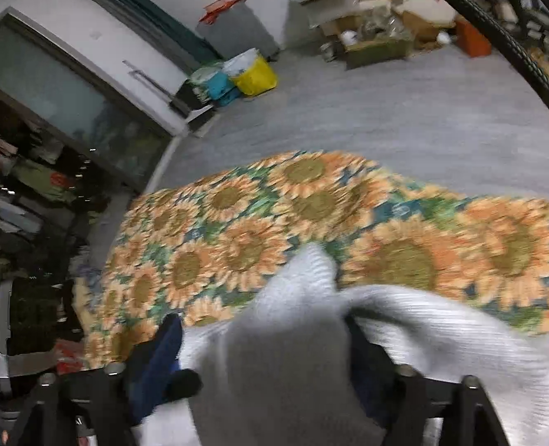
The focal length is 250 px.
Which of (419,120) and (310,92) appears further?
(310,92)

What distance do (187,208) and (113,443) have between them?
32.3 cm

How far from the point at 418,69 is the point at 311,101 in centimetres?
75.8

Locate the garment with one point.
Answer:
(287, 374)

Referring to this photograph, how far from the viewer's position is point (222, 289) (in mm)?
239

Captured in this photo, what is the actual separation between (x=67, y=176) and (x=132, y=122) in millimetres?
912

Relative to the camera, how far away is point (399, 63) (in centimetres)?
129.5

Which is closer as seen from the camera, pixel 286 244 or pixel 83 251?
pixel 286 244

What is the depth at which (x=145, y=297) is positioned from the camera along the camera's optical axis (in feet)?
1.007

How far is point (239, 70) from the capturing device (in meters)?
1.688

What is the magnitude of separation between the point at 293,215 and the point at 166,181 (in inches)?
82.49

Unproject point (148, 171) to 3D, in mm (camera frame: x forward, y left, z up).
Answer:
(2144, 1157, 501)

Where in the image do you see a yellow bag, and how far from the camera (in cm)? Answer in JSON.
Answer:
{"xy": [254, 78], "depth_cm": 174.3}

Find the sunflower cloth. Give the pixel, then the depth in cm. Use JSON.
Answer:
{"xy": [316, 201], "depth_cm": 23.1}

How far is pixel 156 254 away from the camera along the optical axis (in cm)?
33.4

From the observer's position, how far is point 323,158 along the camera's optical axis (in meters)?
0.256

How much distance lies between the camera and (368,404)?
65 millimetres

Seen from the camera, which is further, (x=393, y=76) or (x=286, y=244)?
(x=393, y=76)

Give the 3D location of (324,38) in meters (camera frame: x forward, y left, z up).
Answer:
(1.596, -0.419, 1.464)

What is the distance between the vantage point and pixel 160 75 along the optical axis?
6.390 ft
